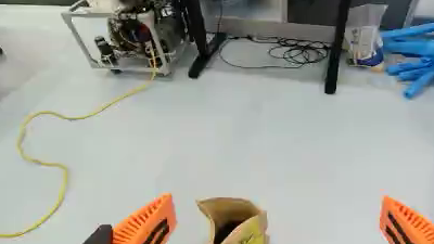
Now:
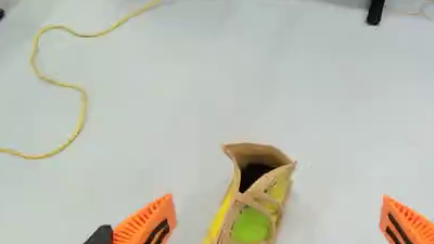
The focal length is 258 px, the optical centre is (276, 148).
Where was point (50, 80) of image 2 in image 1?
[34, 160]
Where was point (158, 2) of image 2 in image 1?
[143, 88]
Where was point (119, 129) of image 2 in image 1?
[99, 201]
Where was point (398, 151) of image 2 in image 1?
[365, 199]
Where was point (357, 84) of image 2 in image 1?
[322, 143]
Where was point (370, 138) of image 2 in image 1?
[338, 189]
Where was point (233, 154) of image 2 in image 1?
[209, 210]
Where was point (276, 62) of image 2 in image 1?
[248, 130]
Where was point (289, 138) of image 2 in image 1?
[264, 196]
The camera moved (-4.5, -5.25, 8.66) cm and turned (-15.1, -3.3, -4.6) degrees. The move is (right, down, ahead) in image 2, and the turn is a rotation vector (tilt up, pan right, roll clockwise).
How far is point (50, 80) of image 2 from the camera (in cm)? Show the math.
Same point in image 1: (34, 160)
Lens distortion: small
Corrected for the turn = (34, 160) rotated by (15.1, 3.3, 4.6) degrees = (56, 73)
Disparity in y = 73 - 80 = -7 px, too small to triangulate
Estimated depth: about 120.4 cm
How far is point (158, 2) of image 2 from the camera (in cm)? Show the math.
Same point in image 1: (143, 88)
Lens distortion: small
Corrected for the turn = (143, 88) rotated by (15.1, 3.3, 4.6) degrees = (157, 1)
Disparity in x = 157 - 158 = -1 px, too small to triangulate
Estimated depth: about 142.4 cm
